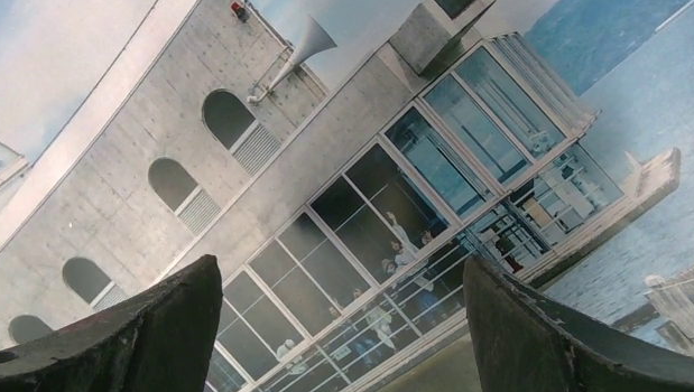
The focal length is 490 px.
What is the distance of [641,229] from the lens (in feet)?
0.43

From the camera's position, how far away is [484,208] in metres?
0.14

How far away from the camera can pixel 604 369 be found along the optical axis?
2.70 inches

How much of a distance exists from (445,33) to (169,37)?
94 millimetres

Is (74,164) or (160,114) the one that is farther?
(74,164)

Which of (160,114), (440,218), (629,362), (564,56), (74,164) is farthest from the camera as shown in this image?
(74,164)

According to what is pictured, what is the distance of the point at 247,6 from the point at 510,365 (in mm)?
128

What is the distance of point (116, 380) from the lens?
8.2 cm

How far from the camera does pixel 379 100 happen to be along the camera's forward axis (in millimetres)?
147

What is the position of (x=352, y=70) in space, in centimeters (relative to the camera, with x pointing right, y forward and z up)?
(0.2, 14.7, 3.8)

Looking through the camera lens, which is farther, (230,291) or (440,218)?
(230,291)

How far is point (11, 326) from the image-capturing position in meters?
0.24

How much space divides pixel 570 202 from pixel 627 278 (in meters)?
0.03

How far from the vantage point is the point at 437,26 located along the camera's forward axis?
0.14m

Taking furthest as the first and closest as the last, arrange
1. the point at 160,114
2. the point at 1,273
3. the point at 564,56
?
the point at 1,273 → the point at 160,114 → the point at 564,56

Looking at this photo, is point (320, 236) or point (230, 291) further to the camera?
point (230, 291)

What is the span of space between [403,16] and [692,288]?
0.361 ft

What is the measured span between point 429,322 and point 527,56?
0.09 meters

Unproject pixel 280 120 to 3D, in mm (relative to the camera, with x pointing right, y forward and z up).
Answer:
(-22, 160, 25)

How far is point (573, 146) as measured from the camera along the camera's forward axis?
5.15 inches

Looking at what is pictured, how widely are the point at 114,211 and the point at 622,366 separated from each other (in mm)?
186

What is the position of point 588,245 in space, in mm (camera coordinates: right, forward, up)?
(69, 136, -14)

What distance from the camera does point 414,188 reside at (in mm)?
150
